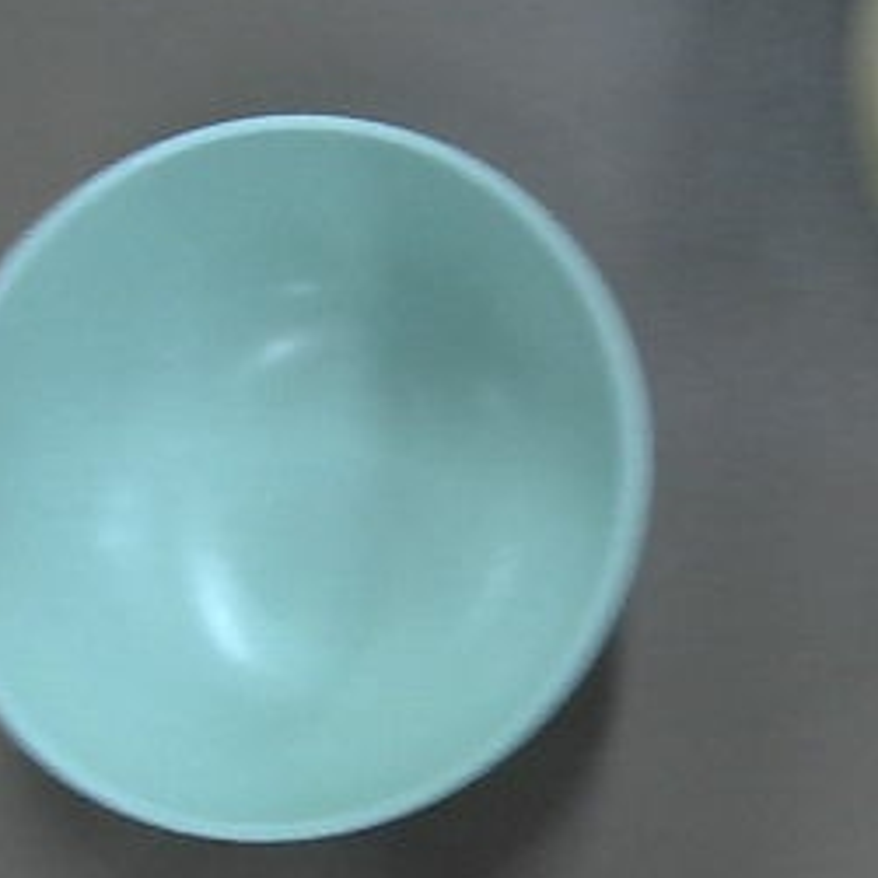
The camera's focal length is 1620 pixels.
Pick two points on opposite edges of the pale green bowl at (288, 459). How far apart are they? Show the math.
Real size ≈ 13.5 cm
Edges: (285, 117), (285, 837)
Size in the image = 837 - 117 = 720 px
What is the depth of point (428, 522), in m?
0.35
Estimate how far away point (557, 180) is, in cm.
35.6
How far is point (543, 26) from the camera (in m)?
0.36
